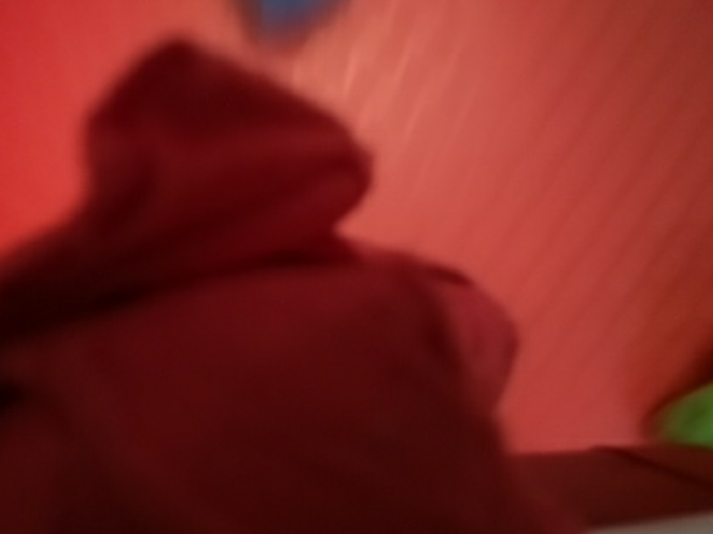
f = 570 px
<question>In this image, is pixel (552, 26) over 20 centimetres away from the camera? (yes/no)</question>
<answer>No.</answer>
<question>In this image, is pixel (660, 370) over 6 centimetres away from the camera? (yes/no)</question>
<answer>Yes.</answer>
<question>In this image, is pixel (531, 91) over 30 centimetres away from the camera? (yes/no)</question>
<answer>No.</answer>
<question>In this image, is pixel (641, 359) over 8.5 centimetres away from the camera? (yes/no)</question>
<answer>Yes.</answer>
<question>In this image, is pixel (701, 389) over 8 centimetres away from the camera? (yes/no)</question>
<answer>Yes.</answer>
<question>In this image, is pixel (446, 257) over 23 centimetres away from the camera? (yes/no)</question>
<answer>No.</answer>
<question>Give me the direct distance from pixel (531, 91) to pixel (701, 389).</question>
<answer>About 7.7 centimetres apart.</answer>
<question>How far back from the lens is pixel (601, 323)?</question>
<answer>13.1 centimetres.</answer>
